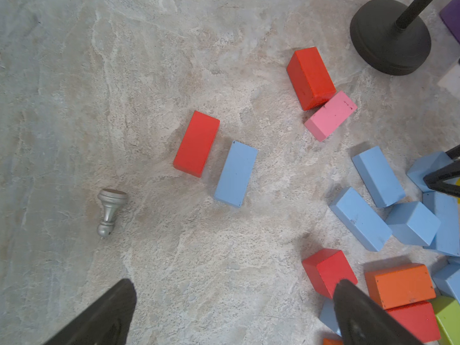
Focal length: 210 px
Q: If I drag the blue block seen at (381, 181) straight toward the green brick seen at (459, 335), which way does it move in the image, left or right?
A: right
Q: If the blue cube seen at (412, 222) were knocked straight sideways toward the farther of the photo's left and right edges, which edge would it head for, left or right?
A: left
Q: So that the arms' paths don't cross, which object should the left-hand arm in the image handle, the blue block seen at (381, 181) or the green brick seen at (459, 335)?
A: the blue block
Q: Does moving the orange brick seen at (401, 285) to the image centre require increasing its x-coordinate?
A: no
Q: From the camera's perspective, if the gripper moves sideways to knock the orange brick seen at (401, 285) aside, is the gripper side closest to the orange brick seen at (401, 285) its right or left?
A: right
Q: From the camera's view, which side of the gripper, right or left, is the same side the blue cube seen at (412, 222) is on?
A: right
